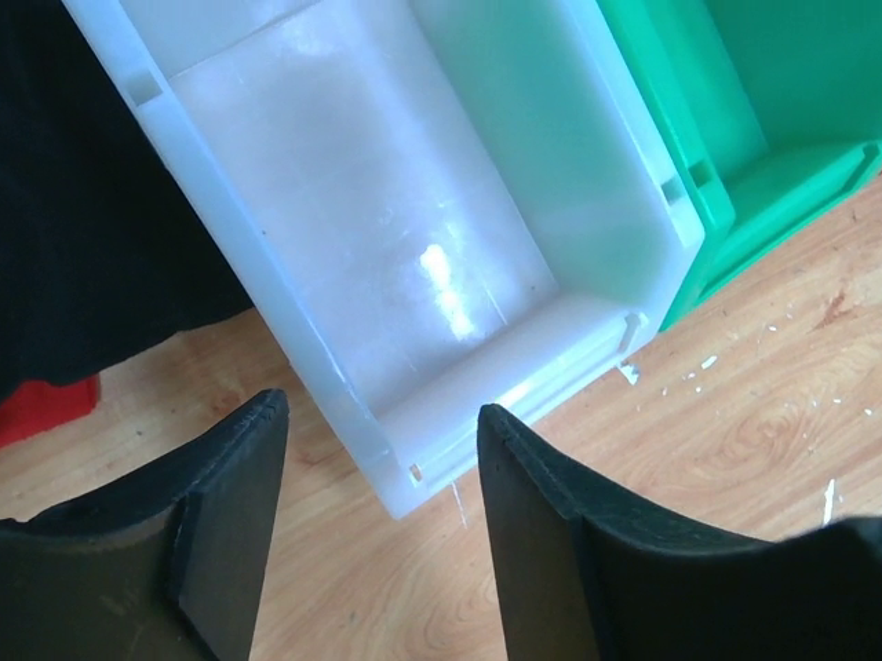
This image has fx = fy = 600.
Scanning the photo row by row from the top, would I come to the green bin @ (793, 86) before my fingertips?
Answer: Yes
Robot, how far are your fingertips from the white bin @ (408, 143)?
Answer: 0.122 meters
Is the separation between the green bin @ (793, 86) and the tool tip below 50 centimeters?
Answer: Yes
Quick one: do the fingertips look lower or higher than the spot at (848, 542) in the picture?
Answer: Higher
